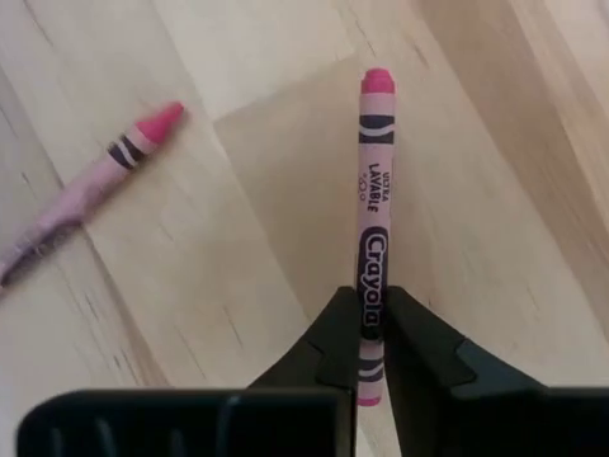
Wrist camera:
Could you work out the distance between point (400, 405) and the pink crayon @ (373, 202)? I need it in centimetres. Approx. 4.4 centimeters.
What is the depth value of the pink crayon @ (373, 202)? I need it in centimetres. Approx. 9.2 centimeters.
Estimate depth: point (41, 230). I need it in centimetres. Approx. 11.9 centimeters.
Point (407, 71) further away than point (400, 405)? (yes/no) Yes.
